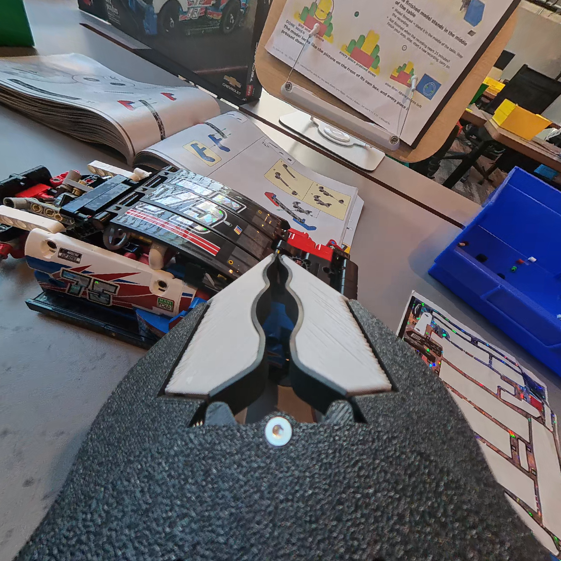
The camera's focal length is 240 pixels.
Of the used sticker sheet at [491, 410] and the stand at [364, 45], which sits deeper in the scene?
The stand.
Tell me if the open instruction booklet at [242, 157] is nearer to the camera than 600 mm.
Yes.
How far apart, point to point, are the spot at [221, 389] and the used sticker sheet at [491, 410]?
Approx. 264 mm.
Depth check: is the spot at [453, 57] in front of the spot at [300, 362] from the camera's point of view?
No.
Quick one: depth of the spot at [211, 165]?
Approx. 272 mm.
